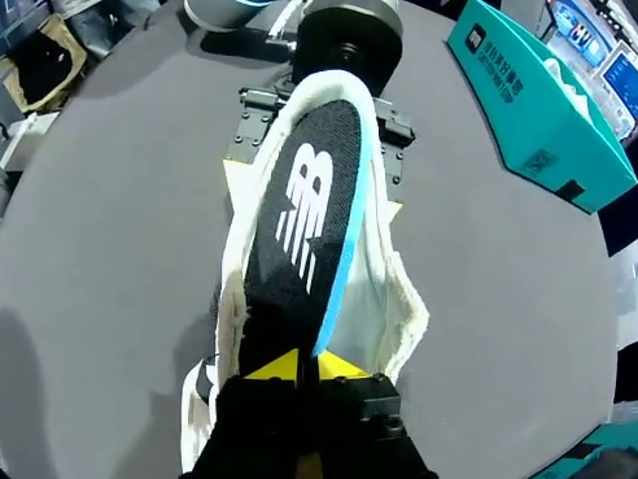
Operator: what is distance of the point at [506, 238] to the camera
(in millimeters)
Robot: I'd estimate 256 mm.
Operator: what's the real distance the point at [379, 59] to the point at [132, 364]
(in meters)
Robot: Straight line: 0.27 m.
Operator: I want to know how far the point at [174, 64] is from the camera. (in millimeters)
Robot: Its depth is about 272 mm.
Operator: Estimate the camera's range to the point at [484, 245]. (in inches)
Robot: Its depth is about 10 in.
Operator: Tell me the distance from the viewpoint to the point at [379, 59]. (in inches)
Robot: The camera is 6 in from the point at [379, 59].
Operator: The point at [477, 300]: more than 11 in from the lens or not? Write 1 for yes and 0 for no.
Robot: 0
